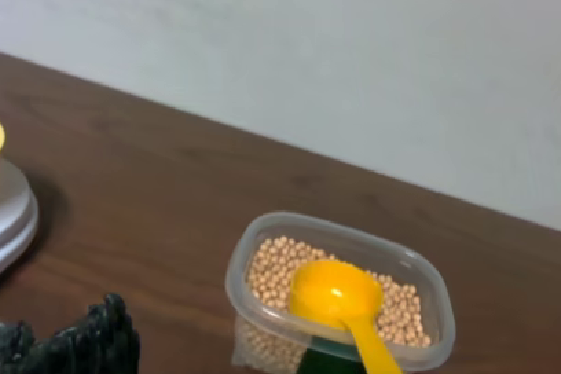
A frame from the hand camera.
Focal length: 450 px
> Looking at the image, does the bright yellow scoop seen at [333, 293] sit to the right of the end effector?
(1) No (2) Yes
1
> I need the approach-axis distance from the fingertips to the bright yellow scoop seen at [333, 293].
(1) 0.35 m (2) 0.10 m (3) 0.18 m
3
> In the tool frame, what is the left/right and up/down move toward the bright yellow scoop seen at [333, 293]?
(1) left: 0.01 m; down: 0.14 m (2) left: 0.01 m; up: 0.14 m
1
